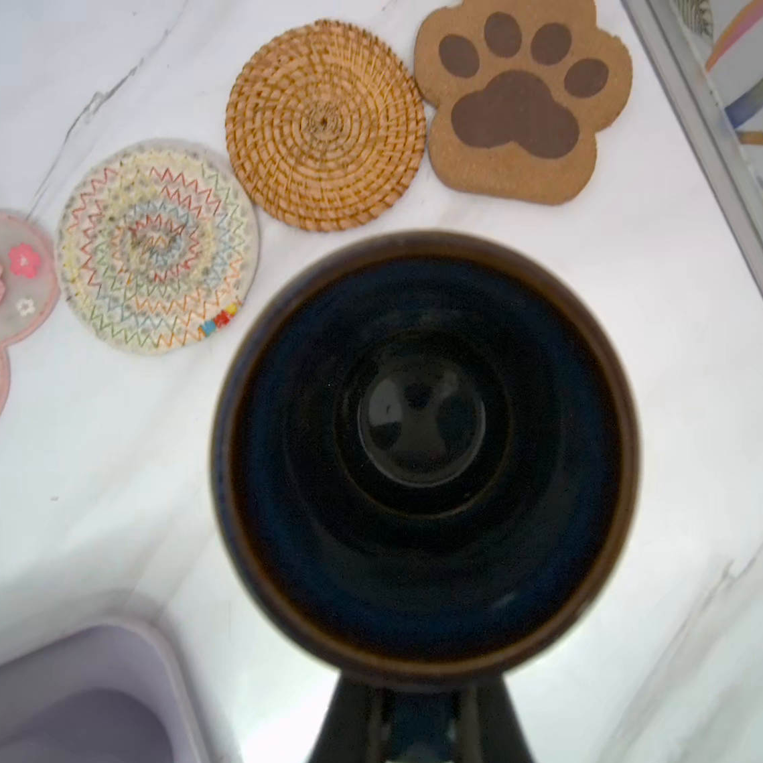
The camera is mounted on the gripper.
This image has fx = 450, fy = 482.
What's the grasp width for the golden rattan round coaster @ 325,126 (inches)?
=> 4.1 in
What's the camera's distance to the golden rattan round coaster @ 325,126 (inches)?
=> 9.5 in
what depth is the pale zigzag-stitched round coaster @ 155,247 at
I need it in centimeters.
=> 23.7 cm
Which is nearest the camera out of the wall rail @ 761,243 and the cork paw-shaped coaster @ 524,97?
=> the cork paw-shaped coaster
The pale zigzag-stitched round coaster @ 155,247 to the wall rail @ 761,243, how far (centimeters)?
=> 37.0 cm
